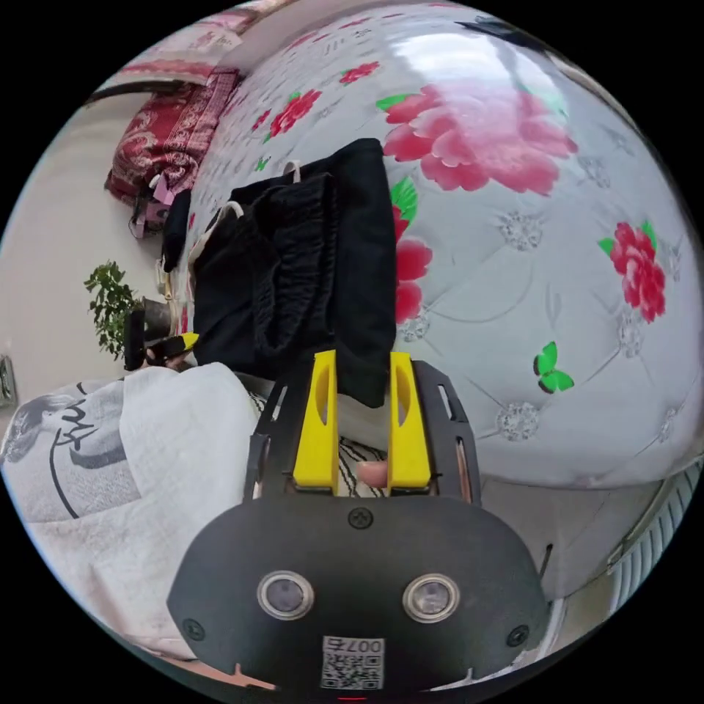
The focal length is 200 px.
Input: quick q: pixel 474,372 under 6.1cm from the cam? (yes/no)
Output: no
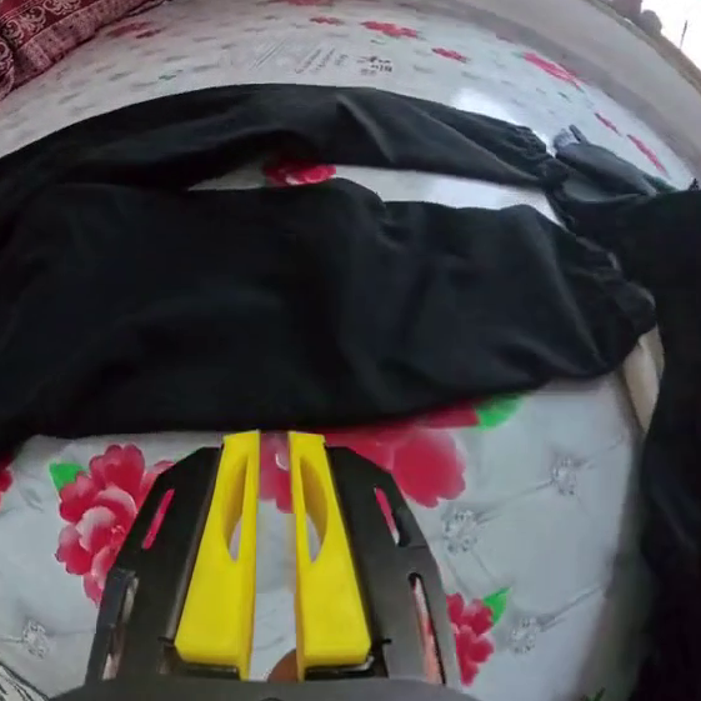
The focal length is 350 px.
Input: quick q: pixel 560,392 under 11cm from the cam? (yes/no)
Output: no
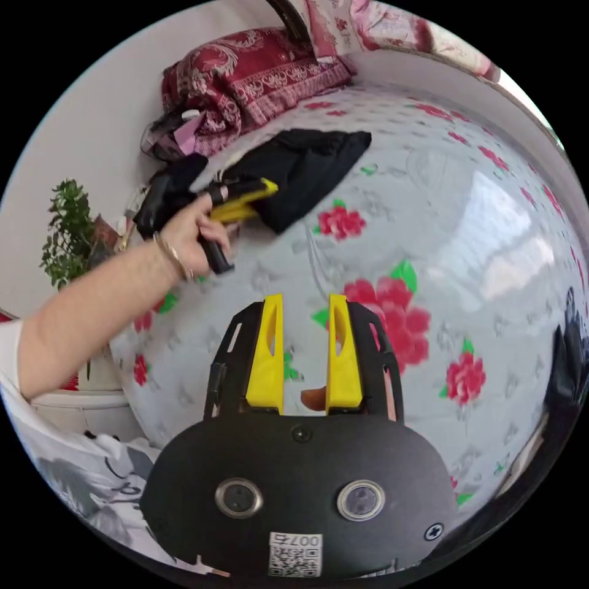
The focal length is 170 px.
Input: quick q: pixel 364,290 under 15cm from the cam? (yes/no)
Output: no
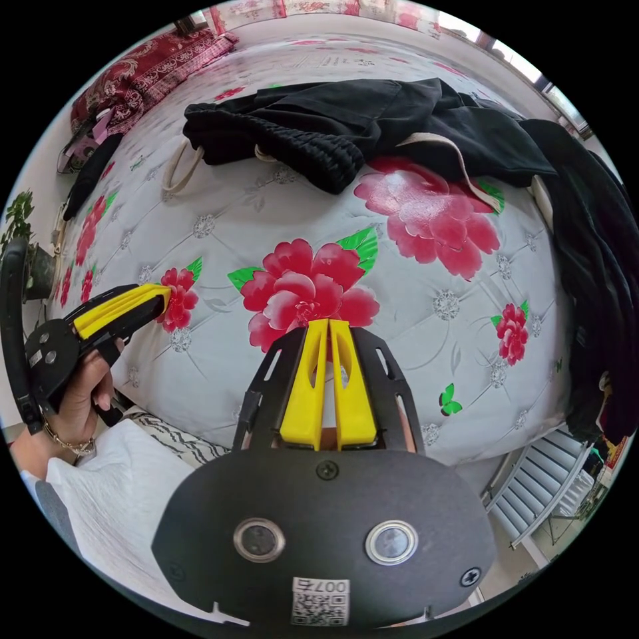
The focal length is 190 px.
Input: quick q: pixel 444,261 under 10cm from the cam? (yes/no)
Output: no
